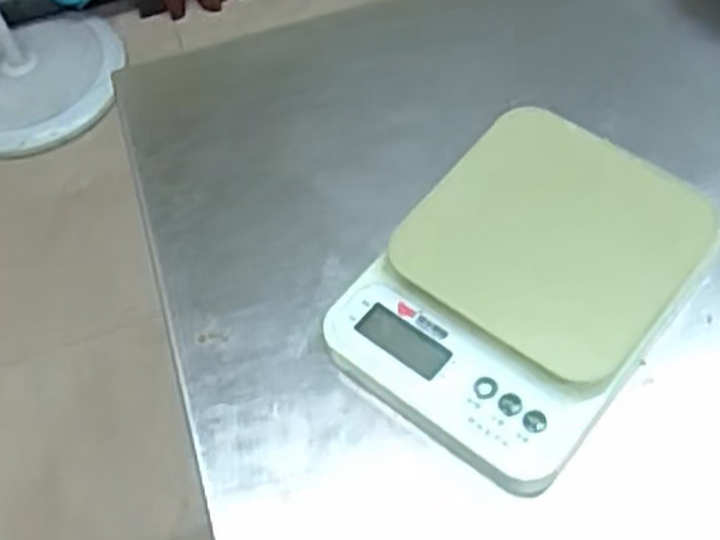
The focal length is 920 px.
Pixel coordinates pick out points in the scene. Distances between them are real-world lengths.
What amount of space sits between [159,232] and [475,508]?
0.247 m

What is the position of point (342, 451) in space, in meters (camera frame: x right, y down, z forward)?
(-0.009, 0.095, 0.485)

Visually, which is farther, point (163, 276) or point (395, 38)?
point (395, 38)

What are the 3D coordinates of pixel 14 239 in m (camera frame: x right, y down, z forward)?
(-0.656, -0.058, 1.765)

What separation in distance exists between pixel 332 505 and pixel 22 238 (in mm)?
1432

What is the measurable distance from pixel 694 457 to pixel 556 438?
0.074 meters

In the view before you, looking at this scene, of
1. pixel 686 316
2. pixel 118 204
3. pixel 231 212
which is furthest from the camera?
pixel 118 204

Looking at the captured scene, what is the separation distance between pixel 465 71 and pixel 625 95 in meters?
0.104

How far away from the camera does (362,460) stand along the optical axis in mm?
483

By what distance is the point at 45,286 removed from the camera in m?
1.690

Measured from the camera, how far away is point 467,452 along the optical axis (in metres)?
0.461

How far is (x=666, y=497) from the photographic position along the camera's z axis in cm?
45.6

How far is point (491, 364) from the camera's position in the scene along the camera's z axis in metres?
0.478

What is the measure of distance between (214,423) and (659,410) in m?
0.236

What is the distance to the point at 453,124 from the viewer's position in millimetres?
578

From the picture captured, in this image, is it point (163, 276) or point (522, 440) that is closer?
point (522, 440)

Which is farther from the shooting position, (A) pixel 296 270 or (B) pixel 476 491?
(A) pixel 296 270

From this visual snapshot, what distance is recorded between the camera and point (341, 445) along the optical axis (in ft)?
1.595

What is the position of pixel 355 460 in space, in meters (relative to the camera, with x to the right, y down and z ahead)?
(-0.002, 0.100, 0.482)

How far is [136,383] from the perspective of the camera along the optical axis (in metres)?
1.540

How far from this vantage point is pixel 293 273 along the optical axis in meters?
0.541

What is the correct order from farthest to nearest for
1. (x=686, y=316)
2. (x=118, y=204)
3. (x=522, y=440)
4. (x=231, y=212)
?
1. (x=118, y=204)
2. (x=231, y=212)
3. (x=686, y=316)
4. (x=522, y=440)

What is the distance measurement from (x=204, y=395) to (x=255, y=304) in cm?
6.1
